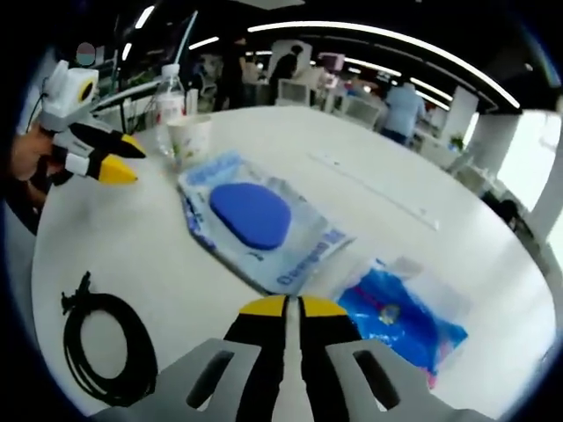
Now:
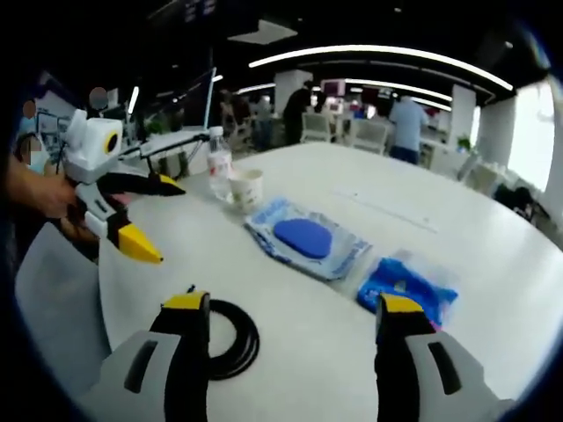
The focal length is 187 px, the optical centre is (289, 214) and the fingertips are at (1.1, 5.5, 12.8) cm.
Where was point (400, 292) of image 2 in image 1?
[387, 323]
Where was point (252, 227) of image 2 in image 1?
[184, 189]
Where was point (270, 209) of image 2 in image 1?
[214, 167]
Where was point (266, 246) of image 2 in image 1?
[191, 219]
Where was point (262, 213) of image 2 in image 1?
[202, 171]
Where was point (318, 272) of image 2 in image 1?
[254, 276]
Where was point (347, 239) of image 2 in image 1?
[313, 225]
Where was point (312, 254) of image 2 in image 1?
[252, 241]
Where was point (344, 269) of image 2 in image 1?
[298, 277]
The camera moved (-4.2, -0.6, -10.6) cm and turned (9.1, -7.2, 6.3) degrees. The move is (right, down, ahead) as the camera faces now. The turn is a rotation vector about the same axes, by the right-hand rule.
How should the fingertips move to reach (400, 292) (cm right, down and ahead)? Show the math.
Match in image 1: (387, 323)
Lens distortion: large, but it mostly cancels out here
With the camera's turn undone = (387, 323) rotated by (-9.1, 7.2, -6.3) degrees = (450, 364)
Shift in y = 364 − 292 = 72 px
Pixels from centre = 364 − 214 = 150 px
Depth = (focal length × move down − pixels from centre × move ahead) / shift = (187 × (-0.6) − 150 × (-10.6)) / 72 = (-112.2 − (-1590)) / 72 = 1477.8 / 72 = 20.5 cm
Right of the camera ≈ 15.2 cm
Down from the camera ≈ 10.6 cm
From the fingertips = (right, down, depth) − fingertips = (15.2, 10.6, 20.5) − (1.1, 5.5, 12.8) = (14.1, 5.1, 7.7) cm
Between the fingers? no
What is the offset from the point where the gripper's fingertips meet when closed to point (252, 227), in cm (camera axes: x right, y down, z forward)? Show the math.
Match in image 1: (184, 189)
Lens distortion: too large to triangulate
Depth by eye ≈ 32.8 cm
Right of the camera = (x − centre x) × depth / focal length = (252 − 289) × 32.8 / 187 = -6.5 cm
Down from the camera = (y − centre y) × depth / focal length = (227 − 214) × 32.8 / 187 = 2.3 cm
From the fingertips = (right, down, depth) − fingertips = (-6.5, 2.3, 32.8) − (1.1, 5.5, 12.8) = (-7.6, -3.2, 20.0) cm
Between the fingers? no
